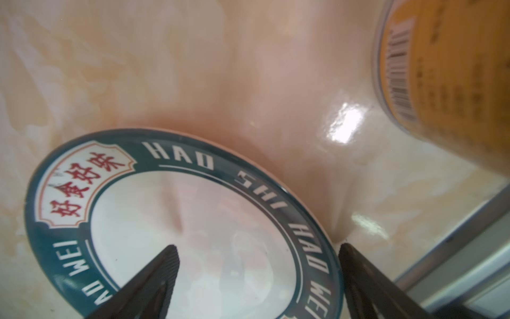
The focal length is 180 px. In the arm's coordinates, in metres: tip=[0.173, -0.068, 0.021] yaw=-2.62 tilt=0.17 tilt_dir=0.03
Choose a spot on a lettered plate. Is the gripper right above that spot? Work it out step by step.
Lettered plate: pixel (128, 192)
Spot straight below the gripper: (257, 242)
Gap right in the picture ~ -0.070 m
Gap up in the picture ~ 0.026 m
Picture right, in the arm's axes = (cos(yaw), sin(yaw)) = (cos(-2.62), sin(-2.62)) = (-0.867, -0.498)
Picture up, in the arm's axes = (-sin(yaw), cos(yaw)) = (0.498, -0.867)
Move = gap right * picture right + gap up * picture up = -0.070 * (-0.867, -0.498) + 0.026 * (0.498, -0.867) = (0.074, 0.012) m
New position = tip + move = (0.173, -0.068) + (0.074, 0.012) = (0.247, -0.056) m
Distance to move = sqrt(0.074**2 + 0.012**2) = 0.075 m
Lined up (within 0.02 m)? 0.075 >= 0.02, so no
